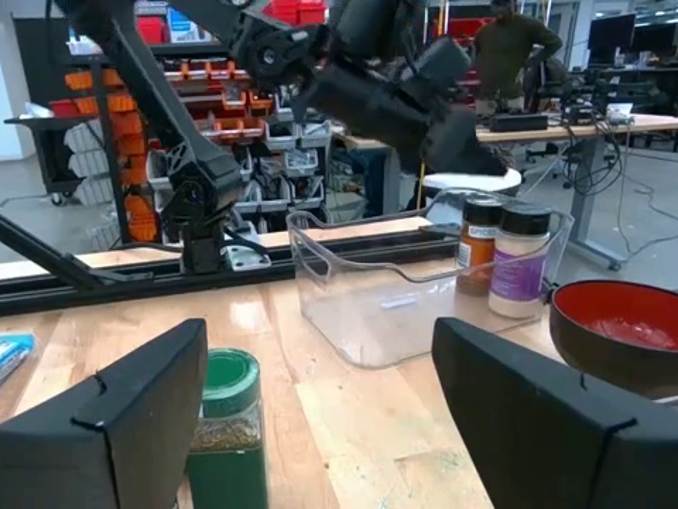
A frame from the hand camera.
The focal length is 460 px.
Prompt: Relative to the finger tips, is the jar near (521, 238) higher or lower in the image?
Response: higher

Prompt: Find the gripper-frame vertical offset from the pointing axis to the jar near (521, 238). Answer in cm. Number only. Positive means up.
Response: -8.1

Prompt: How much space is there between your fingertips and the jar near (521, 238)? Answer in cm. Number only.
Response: 39.8

